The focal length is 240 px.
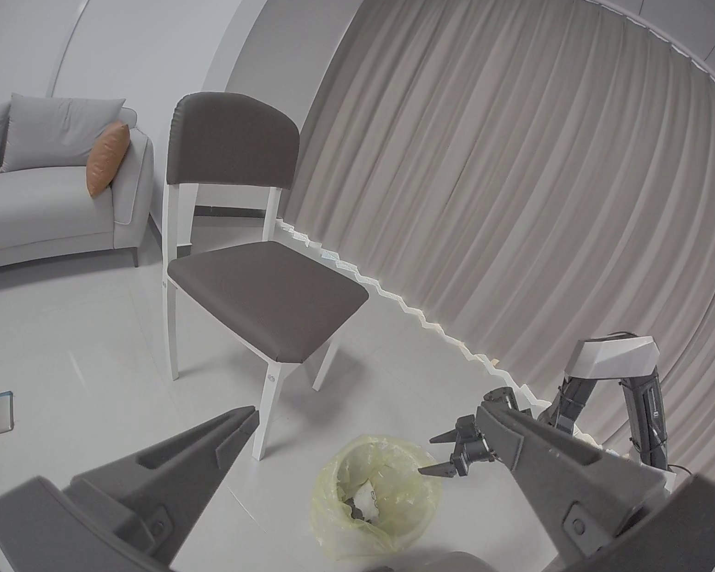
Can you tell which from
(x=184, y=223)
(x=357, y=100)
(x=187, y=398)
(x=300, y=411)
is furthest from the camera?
(x=357, y=100)

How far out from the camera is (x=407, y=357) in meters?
1.23

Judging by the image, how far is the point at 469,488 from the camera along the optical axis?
635mm

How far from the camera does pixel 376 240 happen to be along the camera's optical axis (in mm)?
1774

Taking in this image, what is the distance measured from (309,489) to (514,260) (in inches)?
60.51

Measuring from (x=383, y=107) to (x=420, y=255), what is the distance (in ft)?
3.93

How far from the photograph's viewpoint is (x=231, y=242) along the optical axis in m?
1.59

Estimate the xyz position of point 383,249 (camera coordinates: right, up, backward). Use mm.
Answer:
(202, 278, -1803)

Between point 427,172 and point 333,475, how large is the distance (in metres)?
1.73

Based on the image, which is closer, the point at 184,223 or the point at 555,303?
the point at 184,223

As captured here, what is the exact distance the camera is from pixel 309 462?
1.914 feet

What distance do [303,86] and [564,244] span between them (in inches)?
93.57

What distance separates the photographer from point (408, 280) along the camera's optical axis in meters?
1.74

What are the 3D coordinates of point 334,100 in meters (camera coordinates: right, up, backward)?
(-0.207, 1.663, -1.815)

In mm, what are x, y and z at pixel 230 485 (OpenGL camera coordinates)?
(-320, -497, -440)

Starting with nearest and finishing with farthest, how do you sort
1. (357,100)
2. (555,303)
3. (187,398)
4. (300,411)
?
1. (187,398)
2. (300,411)
3. (555,303)
4. (357,100)

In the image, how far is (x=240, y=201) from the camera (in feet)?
6.55

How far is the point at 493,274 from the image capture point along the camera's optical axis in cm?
136.7

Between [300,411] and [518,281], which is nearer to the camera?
[300,411]

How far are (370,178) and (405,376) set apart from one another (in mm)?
1459

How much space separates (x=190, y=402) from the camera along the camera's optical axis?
58.1cm

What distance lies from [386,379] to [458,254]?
3.112 ft

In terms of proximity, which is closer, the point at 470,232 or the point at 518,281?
the point at 518,281
